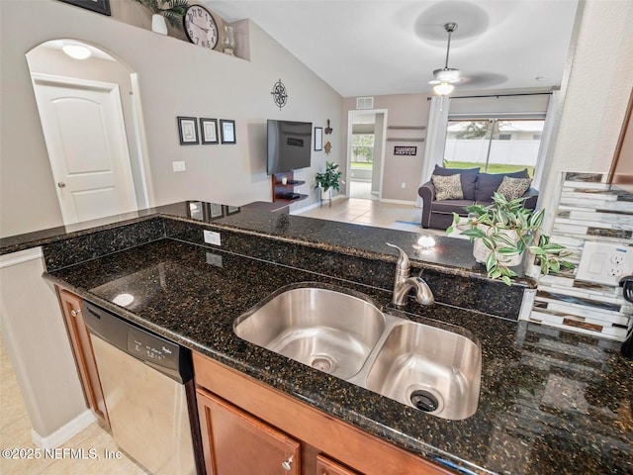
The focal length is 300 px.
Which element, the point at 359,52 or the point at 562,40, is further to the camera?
the point at 359,52

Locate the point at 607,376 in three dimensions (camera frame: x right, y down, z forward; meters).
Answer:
(0.73, 0.35, 0.76)

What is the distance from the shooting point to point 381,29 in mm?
3830

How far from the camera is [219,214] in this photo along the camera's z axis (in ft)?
5.87

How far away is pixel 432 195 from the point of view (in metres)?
5.07

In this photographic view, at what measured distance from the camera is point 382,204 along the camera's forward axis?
22.9ft

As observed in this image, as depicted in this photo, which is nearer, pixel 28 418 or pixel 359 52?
pixel 28 418

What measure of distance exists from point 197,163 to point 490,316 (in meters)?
3.50

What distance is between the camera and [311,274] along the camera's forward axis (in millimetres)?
1346

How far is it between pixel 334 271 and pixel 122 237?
3.80ft

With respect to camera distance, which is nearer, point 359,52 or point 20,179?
point 20,179

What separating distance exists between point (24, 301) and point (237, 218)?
3.24ft

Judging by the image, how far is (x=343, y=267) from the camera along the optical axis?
50.7 inches

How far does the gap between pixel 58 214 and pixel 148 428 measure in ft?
6.85

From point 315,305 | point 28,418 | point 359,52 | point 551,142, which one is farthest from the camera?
point 359,52

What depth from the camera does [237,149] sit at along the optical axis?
4.19 meters

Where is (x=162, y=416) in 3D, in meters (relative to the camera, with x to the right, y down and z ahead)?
(-0.55, 0.64, 1.09)

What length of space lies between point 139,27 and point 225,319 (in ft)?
10.7

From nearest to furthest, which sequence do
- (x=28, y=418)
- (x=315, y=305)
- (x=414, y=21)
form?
(x=315, y=305)
(x=28, y=418)
(x=414, y=21)

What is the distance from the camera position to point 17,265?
126 cm

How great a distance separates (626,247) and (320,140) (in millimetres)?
5942

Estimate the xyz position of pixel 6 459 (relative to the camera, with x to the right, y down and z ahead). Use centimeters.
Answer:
(-149, 107, 145)

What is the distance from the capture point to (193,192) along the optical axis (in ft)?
12.0
